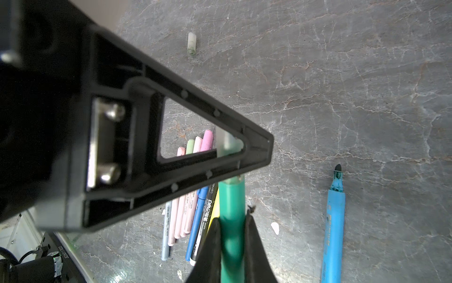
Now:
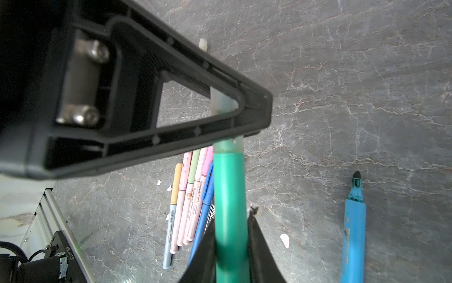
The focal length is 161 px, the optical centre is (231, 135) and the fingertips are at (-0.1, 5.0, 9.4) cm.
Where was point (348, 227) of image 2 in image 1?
[330, 214]
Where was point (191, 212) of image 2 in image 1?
[186, 206]
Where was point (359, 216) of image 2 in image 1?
[339, 204]
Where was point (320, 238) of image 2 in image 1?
[306, 224]
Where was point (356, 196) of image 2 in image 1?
[337, 186]
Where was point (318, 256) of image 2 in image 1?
[304, 240]
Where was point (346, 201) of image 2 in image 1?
[328, 191]
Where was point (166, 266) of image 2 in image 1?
[164, 258]
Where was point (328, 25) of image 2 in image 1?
[315, 25]
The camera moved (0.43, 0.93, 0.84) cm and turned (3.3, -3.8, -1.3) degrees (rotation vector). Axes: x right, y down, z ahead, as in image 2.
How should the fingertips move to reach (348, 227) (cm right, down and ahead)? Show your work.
Same point in image 1: (330, 214)
Lens distortion: small
Corrected for the turn = (330, 214) rotated by (-3.3, 3.8, 1.3) degrees = (347, 232)
Shift in y = 232 − 227 = 5 px, too small to triangulate
Estimated depth ≈ 14.0 cm
Right of the camera ≈ 10.2 cm
Down from the camera ≈ 7.5 cm
Offset = (right, down, depth) − fingertips = (10.2, 7.5, 14.0) − (-0.1, 5.0, 9.4) = (10.3, 2.5, 4.6) cm
Is that point where the fingertips would close? no
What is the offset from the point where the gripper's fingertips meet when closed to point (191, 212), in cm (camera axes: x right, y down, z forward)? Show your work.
Same point in image 1: (186, 206)
Lens distortion: small
Corrected for the turn = (186, 206) rotated by (-3.3, 3.8, 1.3) degrees = (195, 215)
Shift in x = 195 − 191 = 4 px, too small to triangulate
Estimated depth ≈ 22.3 cm
Right of the camera ≈ -5.7 cm
Down from the camera ≈ 9.9 cm
Offset = (right, down, depth) − fingertips = (-5.7, 9.9, 22.3) − (-0.1, 5.0, 9.4) = (-5.6, 4.9, 12.9) cm
Is that point where the fingertips would close? no
